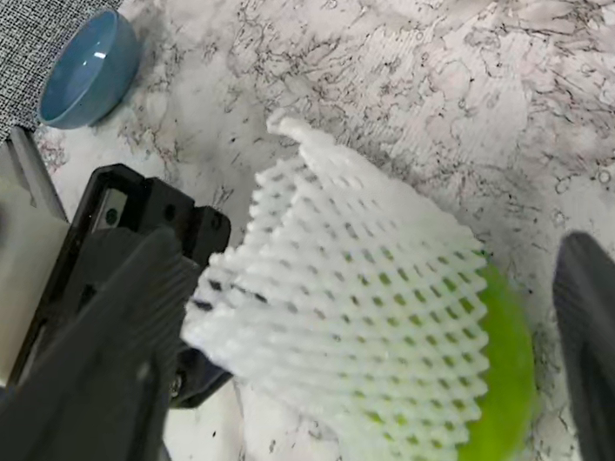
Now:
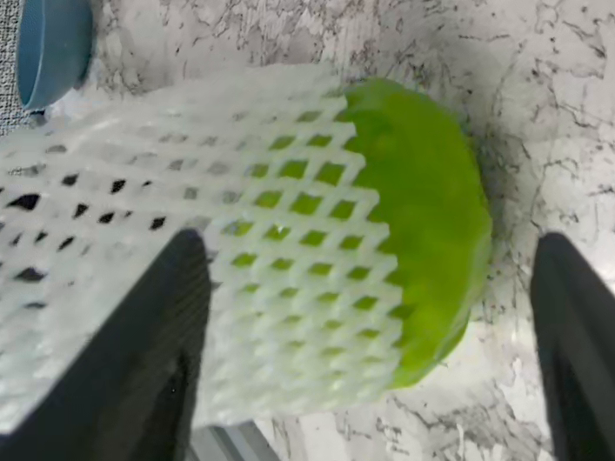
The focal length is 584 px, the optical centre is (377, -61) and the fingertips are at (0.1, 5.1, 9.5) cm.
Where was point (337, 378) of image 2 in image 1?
[412, 444]
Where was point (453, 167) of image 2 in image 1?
[523, 345]
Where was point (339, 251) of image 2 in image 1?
[459, 359]
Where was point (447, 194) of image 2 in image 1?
[518, 363]
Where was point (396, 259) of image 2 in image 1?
[486, 387]
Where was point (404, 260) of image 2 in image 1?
[490, 391]
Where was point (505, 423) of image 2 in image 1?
out of view
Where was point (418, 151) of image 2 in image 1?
[504, 320]
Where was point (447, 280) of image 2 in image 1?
[506, 425]
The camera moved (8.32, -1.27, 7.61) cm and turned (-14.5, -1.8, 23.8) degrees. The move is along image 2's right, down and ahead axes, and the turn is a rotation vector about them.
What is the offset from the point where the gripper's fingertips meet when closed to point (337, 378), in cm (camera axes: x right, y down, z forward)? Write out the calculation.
Match in image 1: (412, 444)
Lens distortion: small
Corrected for the turn = (412, 444) rotated by (14.5, 1.8, -23.8) degrees = (568, 185)
Disparity in x = 568 − 337 = 231 px
Pixels from centre = 568 − 377 = 191 px
Depth = (focal length × move right − pixels from centre × move ahead) / disparity = (584 × 8.32 − 191 × 7.61) / 231 = (4858.88 − 1453.51) / 231 = 3405.37 / 231 = 14.7 cm
Right of the camera ≈ -1.0 cm
Down from the camera ≈ 10.3 cm
Offset = (right, down, depth) − fingertips = (-1.0, 10.3, 14.7) − (0.1, 5.1, 9.5) = (-1.1, 5.2, 5.2) cm
Between the fingers? no
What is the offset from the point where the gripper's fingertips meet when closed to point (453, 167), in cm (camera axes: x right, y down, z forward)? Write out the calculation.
Match in image 1: (523, 345)
Lens distortion: small
Corrected for the turn = (523, 345) rotated by (14.5, 1.8, -23.8) degrees = (633, 79)
Disparity in x = 633 − 453 = 180 px
Pixels from centre = 633 − 377 = 256 px
Depth = (focal length × move right − pixels from centre × move ahead) / disparity = (584 × 8.32 − 256 × 7.61) / 180 = (4858.88 − 1948.16) / 180 = 2910.72 / 180 = 16.2 cm
Right of the camera ≈ 2.1 cm
Down from the camera ≈ 5.9 cm
Offset = (right, down, depth) − fingertips = (2.1, 5.9, 16.2) − (0.1, 5.1, 9.5) = (2.0, 0.8, 6.7) cm
Between the fingers? no
